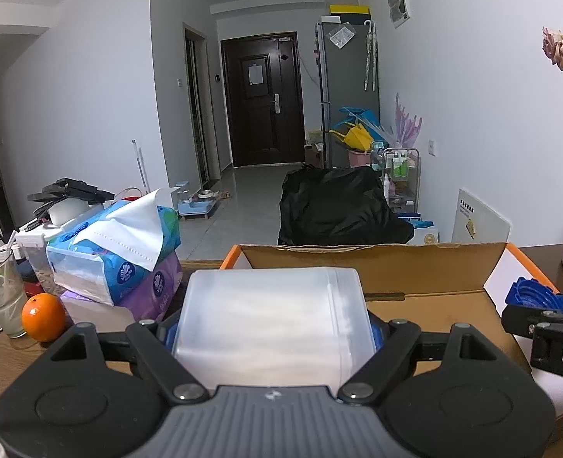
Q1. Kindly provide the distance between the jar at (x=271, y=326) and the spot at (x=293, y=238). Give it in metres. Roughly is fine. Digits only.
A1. 1.12

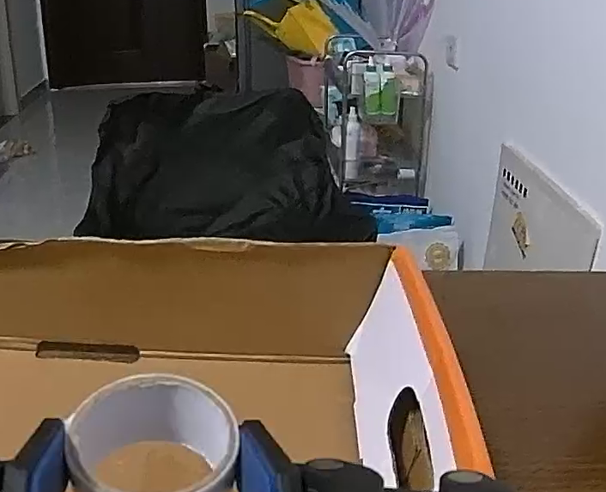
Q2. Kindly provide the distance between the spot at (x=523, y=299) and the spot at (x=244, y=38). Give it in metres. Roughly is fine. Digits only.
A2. 2.56

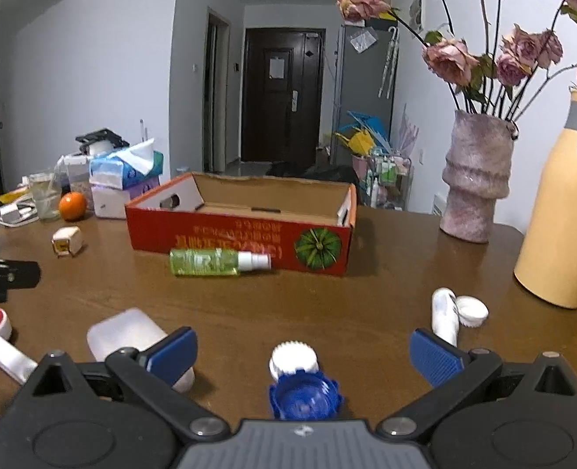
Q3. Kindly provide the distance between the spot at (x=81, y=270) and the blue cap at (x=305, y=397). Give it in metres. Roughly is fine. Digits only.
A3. 0.37

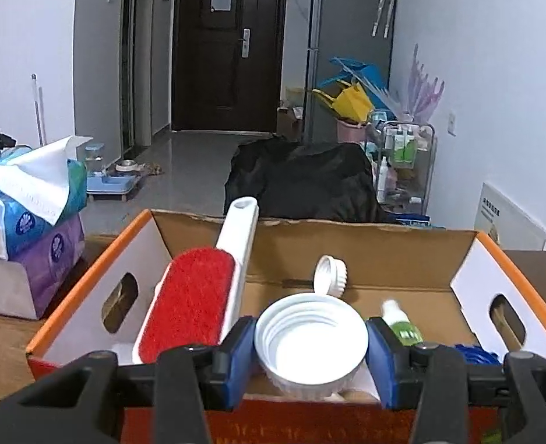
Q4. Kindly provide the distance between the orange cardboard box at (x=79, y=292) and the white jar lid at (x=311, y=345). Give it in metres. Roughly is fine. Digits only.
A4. 0.20

